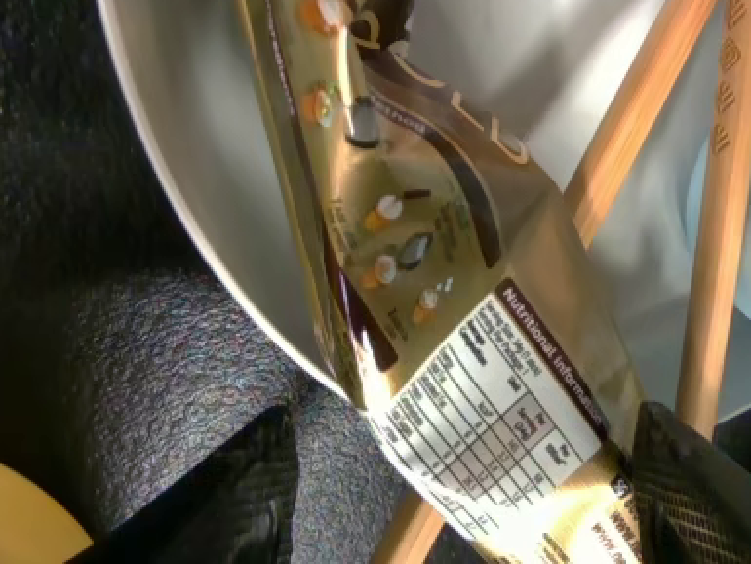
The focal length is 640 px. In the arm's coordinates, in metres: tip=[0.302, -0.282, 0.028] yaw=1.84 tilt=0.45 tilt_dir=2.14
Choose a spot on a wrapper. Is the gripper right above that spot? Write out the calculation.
Wrapper: at (465, 330)
Going straight down, the gripper lands at: (463, 438)
Offset right in the picture ≈ -0.007 m
Offset up in the picture ≈ 0.028 m
Picture right, in the arm's axes = (cos(yaw), sin(yaw)) = (cos(1.84), sin(1.84)) = (-0.266, 0.964)
Picture up, in the arm's axes = (-sin(yaw), cos(yaw)) = (-0.964, -0.266)
Move = offset right × picture right + offset up × picture up = -0.007 × (-0.266, 0.964) + 0.028 × (-0.964, -0.266) = (-0.025, -0.014) m
Goal = tip + move = (0.302, -0.282) + (-0.025, -0.014) = (0.277, -0.296) m
Length of the move = √((-0.025)² + (-0.014)²) = 0.029 m
Lined up (within 0.02 m)? 0.029 ≥ 0.02, so no
